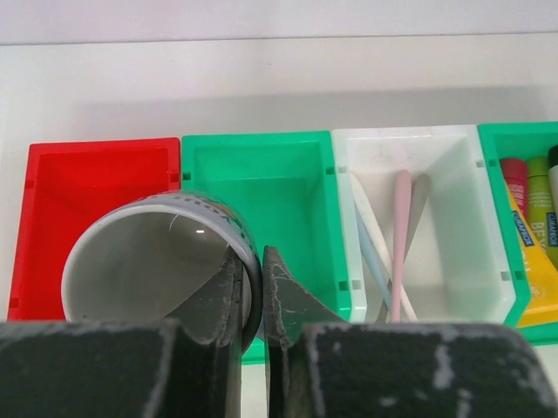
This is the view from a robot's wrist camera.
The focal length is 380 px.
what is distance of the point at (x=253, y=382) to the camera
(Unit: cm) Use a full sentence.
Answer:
The estimated depth of the point at (x=253, y=382) from the camera is 10.0 cm.
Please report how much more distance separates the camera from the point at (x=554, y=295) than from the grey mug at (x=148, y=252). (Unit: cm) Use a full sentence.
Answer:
Subtracting the depth of the grey mug at (x=148, y=252) from that of the point at (x=554, y=295) gives 13.8 cm.
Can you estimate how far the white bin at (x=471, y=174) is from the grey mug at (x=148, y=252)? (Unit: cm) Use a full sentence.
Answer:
Measured point to point, the grey mug at (x=148, y=252) and the white bin at (x=471, y=174) are 26.3 cm apart.
